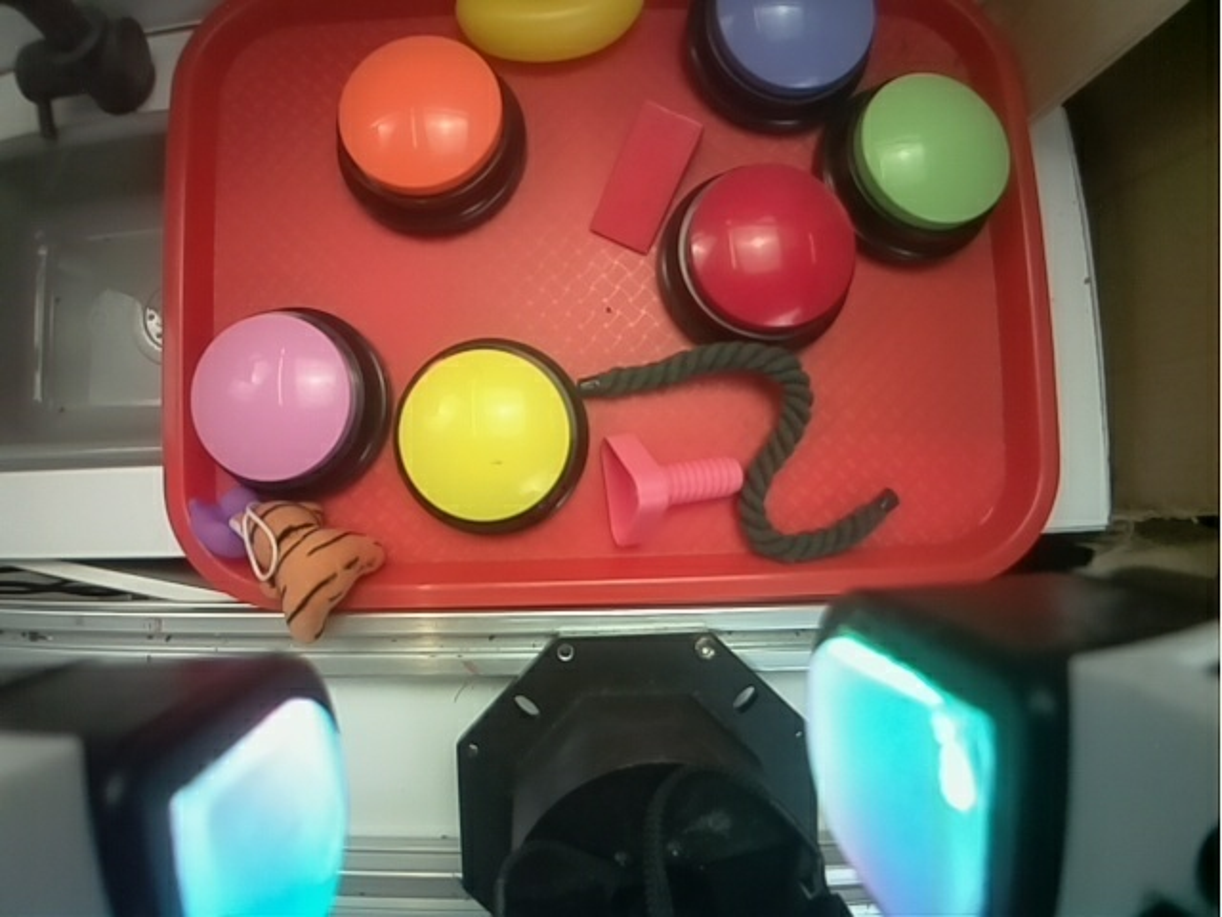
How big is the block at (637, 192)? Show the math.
True size ≈ 6.2 cm
Opposite edges: (616, 240), (673, 113)
Size in the image = sqrt((673 - 616)^2 + (240 - 113)^2) = 139 px
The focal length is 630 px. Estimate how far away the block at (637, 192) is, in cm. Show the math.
Distance from the camera = focal length * true size / size in the image = 630 * 6.2 / 139 = 28.1 cm
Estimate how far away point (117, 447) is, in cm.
28.7
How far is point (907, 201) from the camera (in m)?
0.265
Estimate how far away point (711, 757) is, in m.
0.199
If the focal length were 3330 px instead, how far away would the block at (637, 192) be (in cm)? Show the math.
Distance from the camera = focal length * true size / size in the image = 3330 * 6.2 / 139 = 148.5 cm
